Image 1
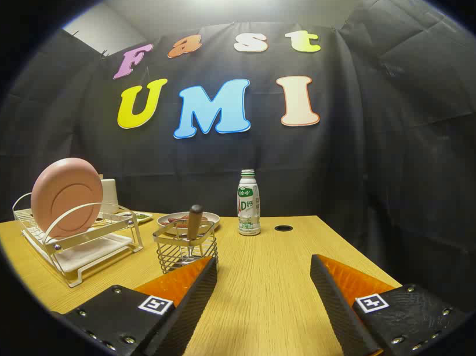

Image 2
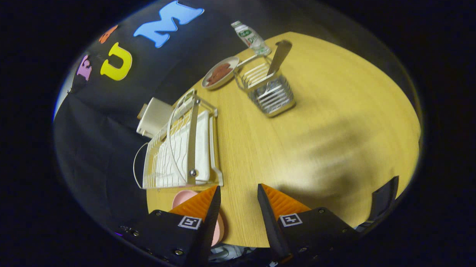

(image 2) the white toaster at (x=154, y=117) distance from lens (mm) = 520
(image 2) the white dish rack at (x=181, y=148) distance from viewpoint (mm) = 401
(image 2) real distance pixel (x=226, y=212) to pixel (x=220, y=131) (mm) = 224
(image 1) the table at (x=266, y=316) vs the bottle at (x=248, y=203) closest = table
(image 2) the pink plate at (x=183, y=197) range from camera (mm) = 276
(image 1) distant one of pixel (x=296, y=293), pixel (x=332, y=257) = pixel (x=332, y=257)
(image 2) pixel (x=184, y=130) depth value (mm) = 435
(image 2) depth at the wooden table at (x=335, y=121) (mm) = 163
